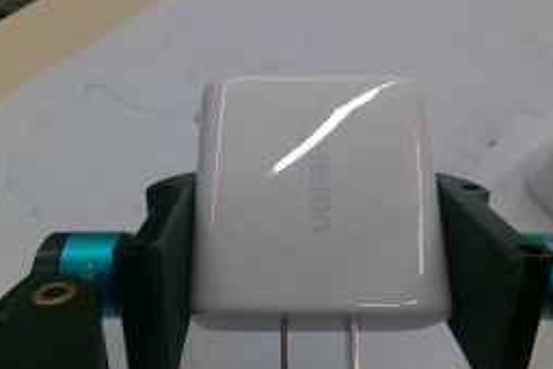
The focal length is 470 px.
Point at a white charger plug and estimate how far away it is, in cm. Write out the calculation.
Position in the image: (318, 251)
Endpoints: (195, 244), (441, 244)
Apparent size = 441 - 195 = 246 px
Real size ≈ 5.1 cm
Depth = focal length * real size / apparent size = 470 * 5.1 / 246 = 9.7 cm
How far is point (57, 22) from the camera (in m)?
0.324
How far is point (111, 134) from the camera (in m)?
0.256
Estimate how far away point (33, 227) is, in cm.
22.7
